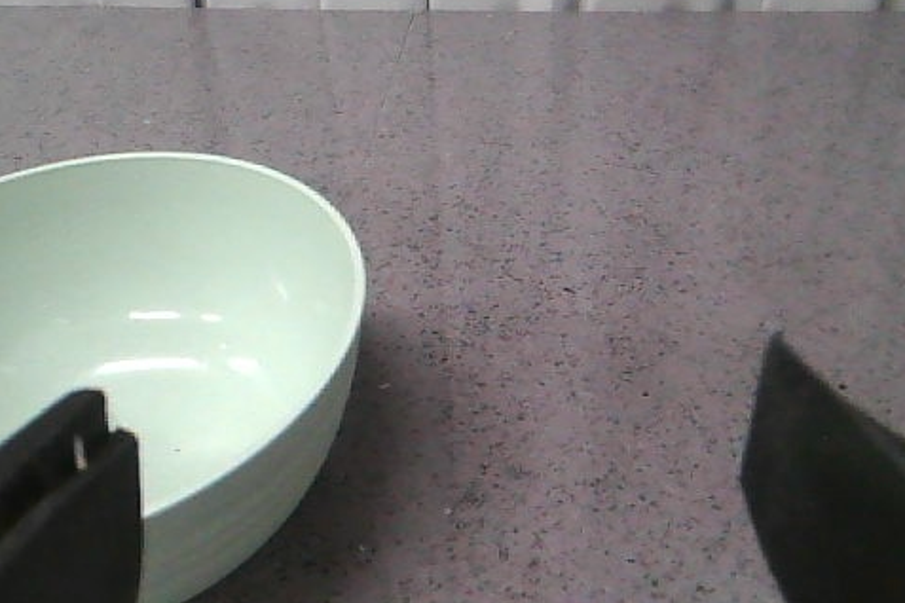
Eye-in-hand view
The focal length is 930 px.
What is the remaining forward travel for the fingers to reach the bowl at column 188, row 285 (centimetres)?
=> 27.2 cm forward.
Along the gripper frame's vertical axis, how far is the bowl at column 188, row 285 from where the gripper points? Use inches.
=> In gripper coordinates, the vertical correction needed to align with the bowl at column 188, row 285 is 4.4 in down.
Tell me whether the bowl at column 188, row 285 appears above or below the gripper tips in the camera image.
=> In the camera image, the bowl at column 188, row 285 is above the gripper tips.
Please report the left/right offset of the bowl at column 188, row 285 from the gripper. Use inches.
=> For the bowl at column 188, row 285: 4.2 in to the left.
